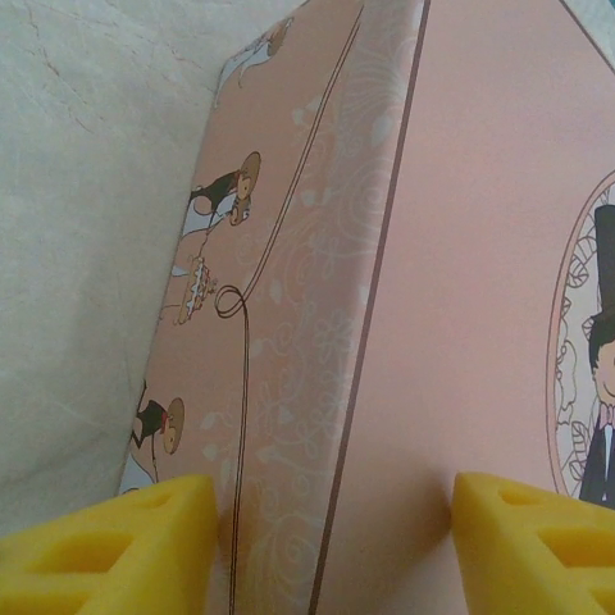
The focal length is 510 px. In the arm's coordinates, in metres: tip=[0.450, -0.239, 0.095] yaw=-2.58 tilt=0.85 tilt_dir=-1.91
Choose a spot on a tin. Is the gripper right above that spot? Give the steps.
Tin: at (477, 256)
Going straight down, the gripper lands at: (332, 499)
Offset right in the picture ≈ 0.025 m
Offset up in the picture ≈ 0.046 m
Picture right, in the arm's axes = (cos(yaw), sin(yaw)) = (cos(-2.58), sin(-2.58)) = (-0.846, -0.533)
Picture up, in the arm's axes = (-sin(yaw), cos(yaw)) = (0.533, -0.846)
Move = offset right × picture right + offset up × picture up = 0.025 × (-0.846, -0.533) + 0.046 × (0.533, -0.846) = (0.003, -0.052) m
New position = tip + move = (0.450, -0.239) + (0.003, -0.052) = (0.453, -0.291) m
Length of the move = √(0.003² + (-0.052)²) = 0.052 m
Lined up (within 0.02 m)? 0.052 ≥ 0.02, so no
